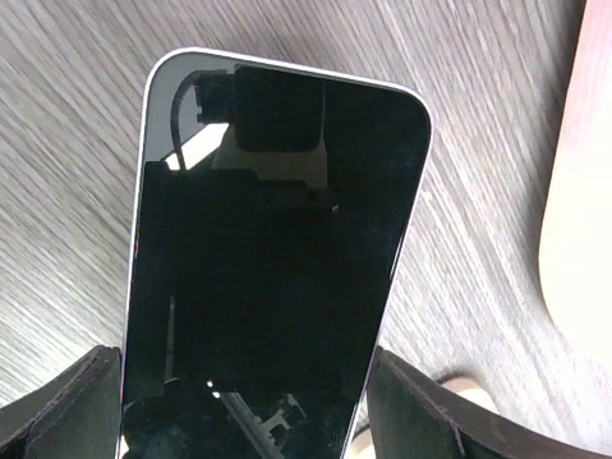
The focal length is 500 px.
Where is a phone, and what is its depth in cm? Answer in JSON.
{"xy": [280, 168], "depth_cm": 12.5}
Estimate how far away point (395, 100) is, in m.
0.12
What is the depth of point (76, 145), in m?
0.16
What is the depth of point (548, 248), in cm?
19.6
